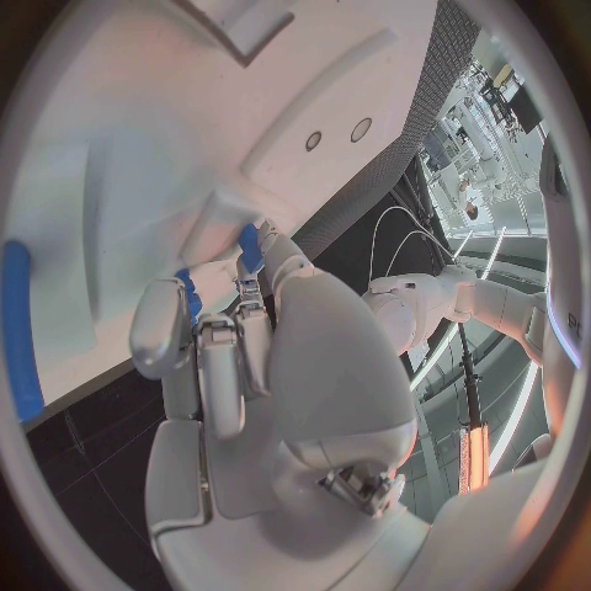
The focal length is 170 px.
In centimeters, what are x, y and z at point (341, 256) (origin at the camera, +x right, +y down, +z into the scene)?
(21.2, -12.8, 66.3)

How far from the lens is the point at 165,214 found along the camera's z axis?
2.74 inches

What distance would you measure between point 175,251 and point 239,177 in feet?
0.195

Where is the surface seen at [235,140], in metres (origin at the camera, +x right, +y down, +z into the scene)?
(-0.027, -0.061, 0.066)

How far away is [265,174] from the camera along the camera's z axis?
9.1 centimetres

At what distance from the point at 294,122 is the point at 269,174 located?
0.102 ft

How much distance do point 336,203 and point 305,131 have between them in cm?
20.4

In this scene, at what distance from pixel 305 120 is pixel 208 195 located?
64mm

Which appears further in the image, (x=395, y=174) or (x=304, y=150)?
(x=395, y=174)

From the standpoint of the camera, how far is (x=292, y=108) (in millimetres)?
64

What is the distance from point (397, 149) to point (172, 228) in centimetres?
32.1

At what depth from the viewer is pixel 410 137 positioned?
183 mm

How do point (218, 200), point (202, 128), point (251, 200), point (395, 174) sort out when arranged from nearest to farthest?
point (202, 128)
point (218, 200)
point (251, 200)
point (395, 174)

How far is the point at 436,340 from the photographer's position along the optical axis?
3.251 ft

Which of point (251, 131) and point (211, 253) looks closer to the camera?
point (251, 131)

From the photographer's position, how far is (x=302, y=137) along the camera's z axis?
8.1 centimetres

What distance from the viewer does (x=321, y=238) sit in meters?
0.425

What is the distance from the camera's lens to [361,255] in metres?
0.655

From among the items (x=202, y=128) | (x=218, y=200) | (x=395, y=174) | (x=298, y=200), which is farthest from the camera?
(x=395, y=174)

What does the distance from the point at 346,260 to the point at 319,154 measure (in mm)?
599

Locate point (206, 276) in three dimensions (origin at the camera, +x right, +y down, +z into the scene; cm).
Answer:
(-8.8, -1.6, 16.0)

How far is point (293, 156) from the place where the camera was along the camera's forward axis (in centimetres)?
9.2

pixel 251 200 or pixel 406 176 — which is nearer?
pixel 251 200
